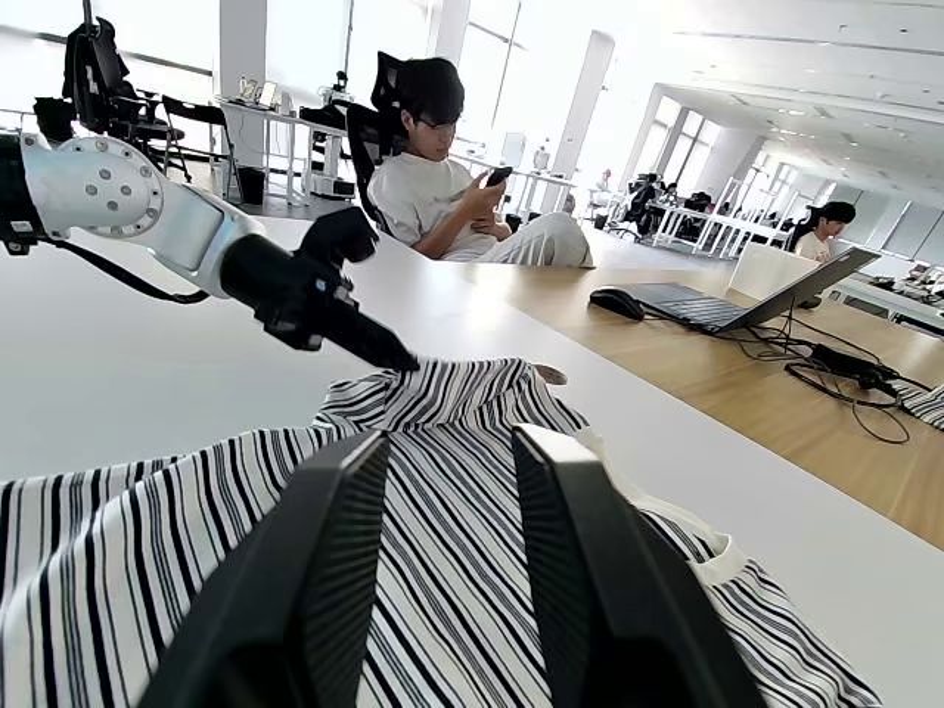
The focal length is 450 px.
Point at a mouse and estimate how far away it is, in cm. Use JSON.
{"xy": [617, 301], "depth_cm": 75.9}
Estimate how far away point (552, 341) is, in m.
0.563
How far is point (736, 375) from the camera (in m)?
0.609
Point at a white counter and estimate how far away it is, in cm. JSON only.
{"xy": [133, 369], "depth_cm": 33.7}
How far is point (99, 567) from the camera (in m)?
0.193
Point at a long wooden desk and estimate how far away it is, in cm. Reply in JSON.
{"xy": [708, 407], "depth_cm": 50.7}
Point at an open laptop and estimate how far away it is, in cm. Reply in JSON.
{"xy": [806, 286], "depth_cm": 83.1}
